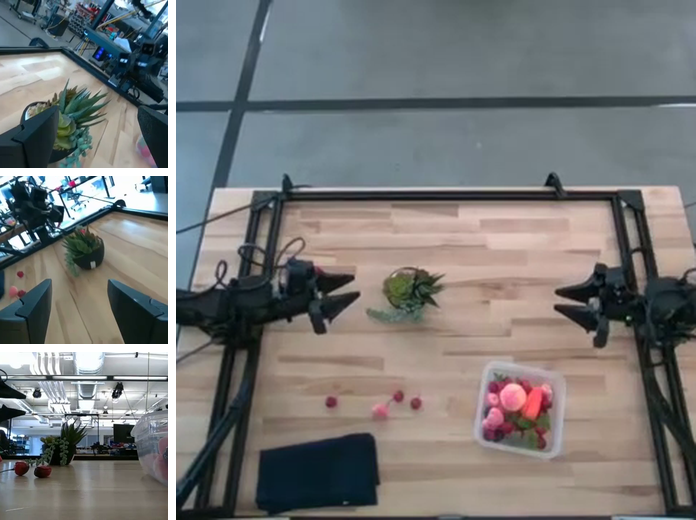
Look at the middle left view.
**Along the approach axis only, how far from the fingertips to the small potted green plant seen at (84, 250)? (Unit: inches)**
10.4 inches

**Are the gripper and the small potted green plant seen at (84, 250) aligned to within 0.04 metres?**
No

